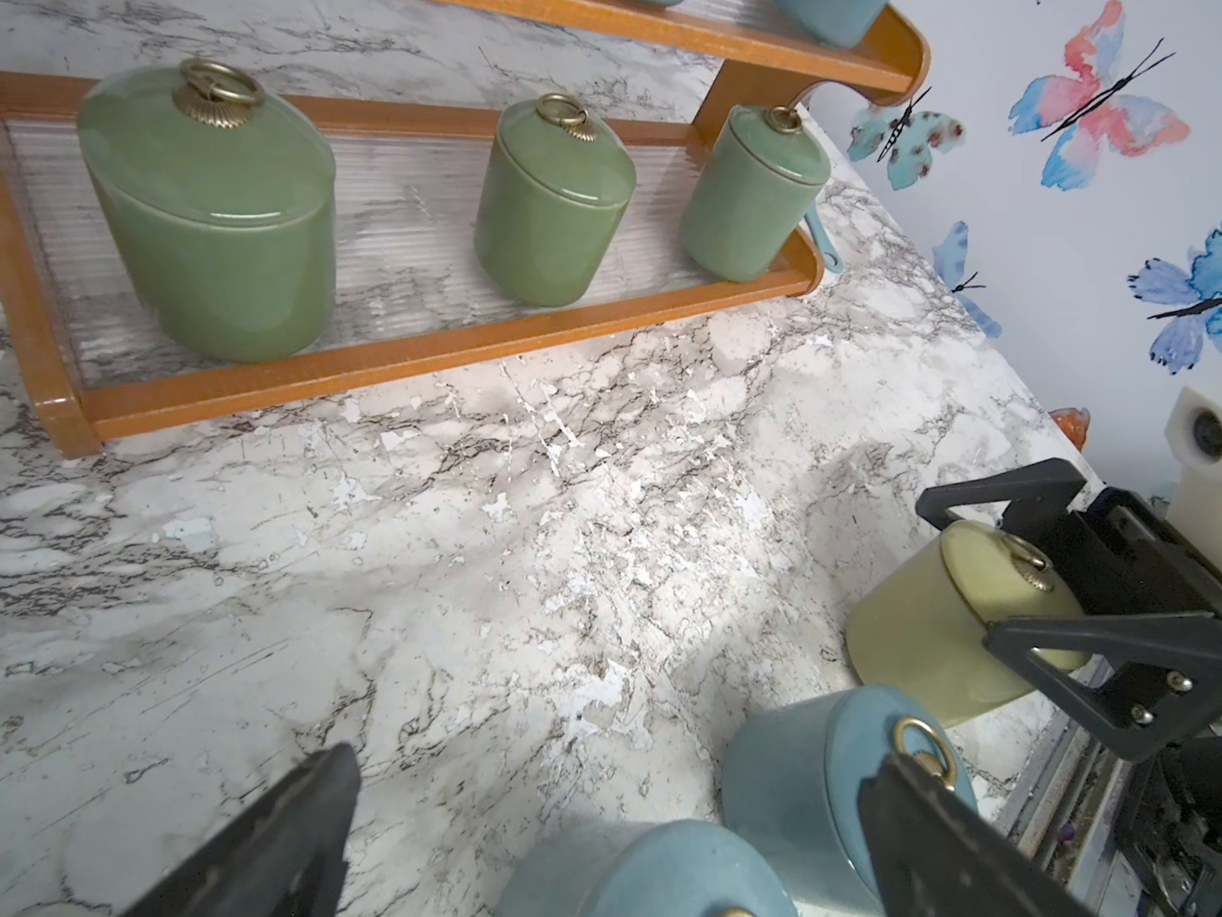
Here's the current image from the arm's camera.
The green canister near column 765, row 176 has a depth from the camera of 347 mm.
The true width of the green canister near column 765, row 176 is 73 mm.
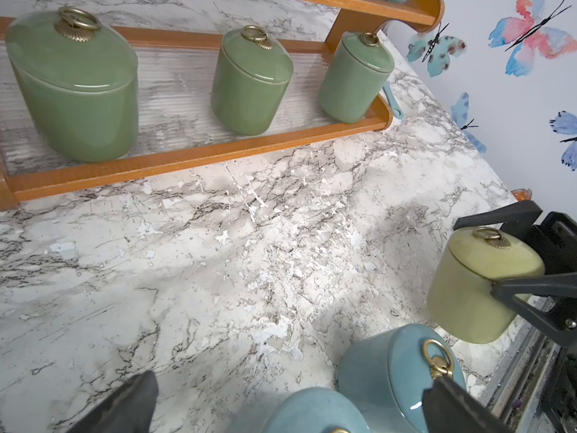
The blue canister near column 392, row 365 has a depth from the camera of 204 mm.
